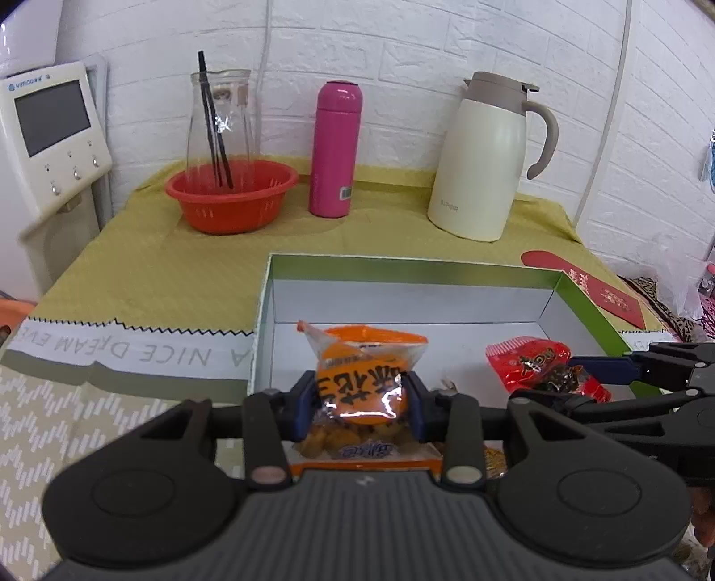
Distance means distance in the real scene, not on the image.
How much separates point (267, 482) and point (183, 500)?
18 millimetres

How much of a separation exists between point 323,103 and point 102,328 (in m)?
0.38

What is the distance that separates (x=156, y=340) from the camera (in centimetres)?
24.0

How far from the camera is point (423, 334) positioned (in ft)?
0.97

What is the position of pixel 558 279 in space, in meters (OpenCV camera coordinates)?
(0.194, -0.018, 0.301)

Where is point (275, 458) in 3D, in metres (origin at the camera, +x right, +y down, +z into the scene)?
(-0.020, 0.035, 0.064)

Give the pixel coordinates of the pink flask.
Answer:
[335, 148]

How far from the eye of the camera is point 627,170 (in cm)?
56.5

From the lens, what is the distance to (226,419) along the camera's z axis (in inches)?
3.45

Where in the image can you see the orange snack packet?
[362, 385]

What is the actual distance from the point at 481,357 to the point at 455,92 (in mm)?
437

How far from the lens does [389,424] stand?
0.12 metres

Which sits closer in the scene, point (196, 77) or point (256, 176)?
point (196, 77)

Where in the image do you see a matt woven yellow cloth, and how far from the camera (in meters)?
(157, 268), 0.318 meters

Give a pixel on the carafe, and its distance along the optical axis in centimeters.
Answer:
[221, 121], 34.3 centimeters

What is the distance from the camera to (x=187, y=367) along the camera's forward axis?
226 millimetres

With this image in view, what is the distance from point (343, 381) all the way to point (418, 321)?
0.18 metres

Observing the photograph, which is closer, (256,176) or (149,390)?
(149,390)

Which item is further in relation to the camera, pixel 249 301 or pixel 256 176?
pixel 256 176

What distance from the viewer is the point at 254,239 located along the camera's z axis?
392 millimetres

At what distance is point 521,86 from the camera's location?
37.1 cm
